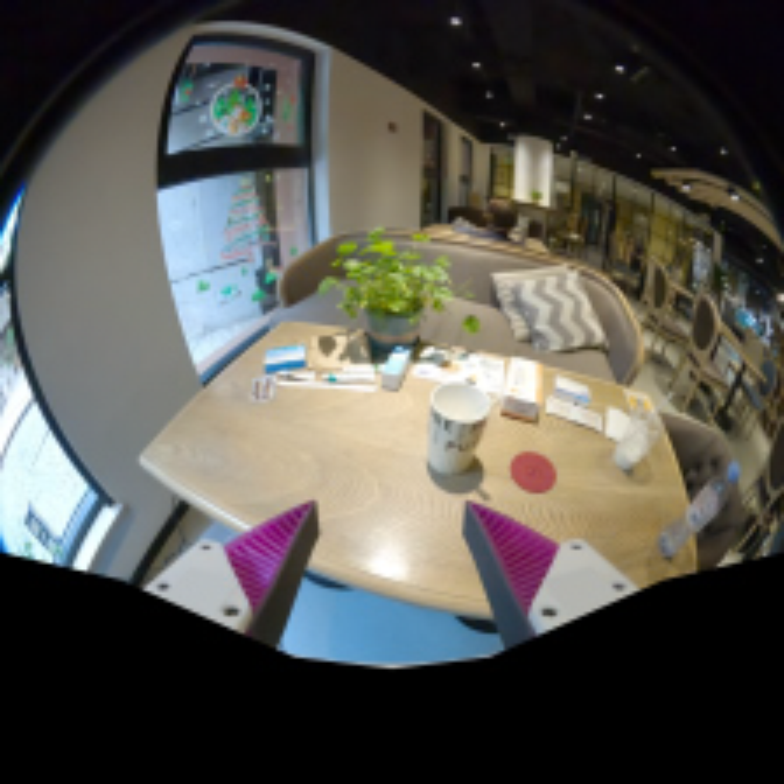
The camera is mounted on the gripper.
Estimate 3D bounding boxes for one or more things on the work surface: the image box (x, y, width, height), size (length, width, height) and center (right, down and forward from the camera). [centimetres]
1. white paper cup: [427, 385, 67, 91], [9.3, 9.1, 13.0], [10.2, 6.3, 47.1] cm

